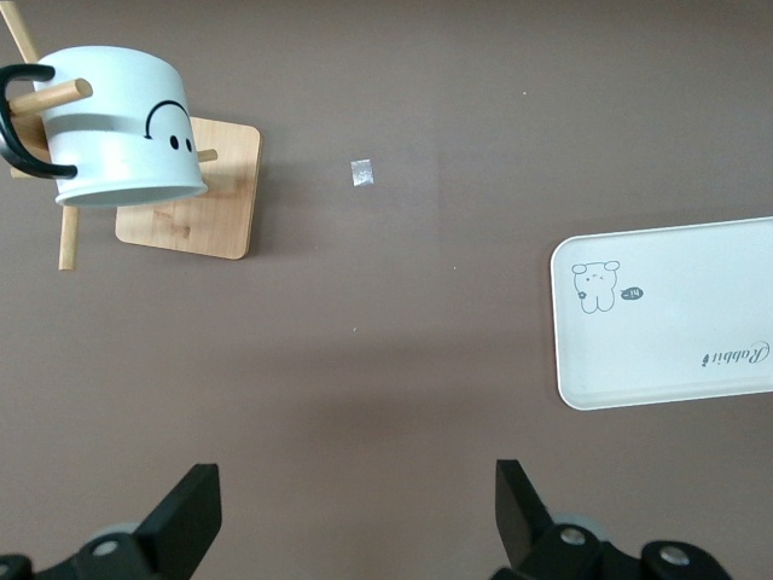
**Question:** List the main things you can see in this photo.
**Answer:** A white mug on a wooden rack, a white tray, a small shiny square and two black gripper fingers are in view.

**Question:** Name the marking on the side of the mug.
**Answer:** A simple black line-drawn face

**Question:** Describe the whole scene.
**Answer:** A white mug with a black handle hangs on a wooden rack at the upper left of a plain brownish-grey surface. A white tray with small printed drawings and lettering is at the right, partly cut off by the edge of the photo. Black gripper fingers reach in from the bottom.

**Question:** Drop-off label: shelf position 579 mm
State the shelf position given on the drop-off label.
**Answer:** The shelf position is 579 mm.

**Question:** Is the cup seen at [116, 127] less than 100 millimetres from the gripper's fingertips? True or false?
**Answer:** False.

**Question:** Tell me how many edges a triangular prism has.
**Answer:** Nine edges

